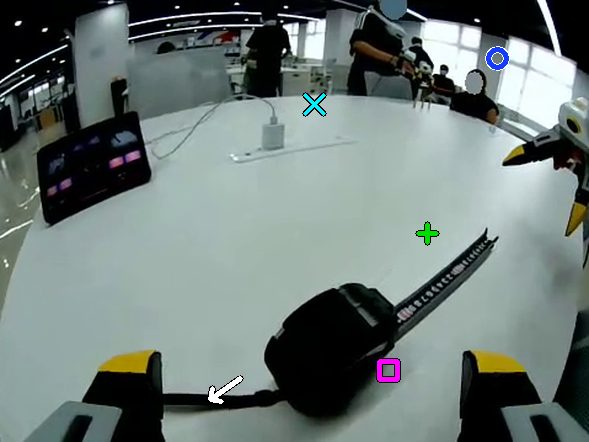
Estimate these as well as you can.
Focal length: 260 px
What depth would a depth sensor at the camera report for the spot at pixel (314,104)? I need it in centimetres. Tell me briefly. About 97.5 cm.
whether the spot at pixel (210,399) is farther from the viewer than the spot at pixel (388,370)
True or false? false
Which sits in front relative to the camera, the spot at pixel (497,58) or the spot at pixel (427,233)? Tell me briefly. The spot at pixel (427,233) is the nearer one.
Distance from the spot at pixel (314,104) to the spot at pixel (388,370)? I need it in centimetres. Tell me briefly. That's roughly 98.9 cm.
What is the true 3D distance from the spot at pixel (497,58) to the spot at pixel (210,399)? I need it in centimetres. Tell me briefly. Estimated: 593.9 cm.
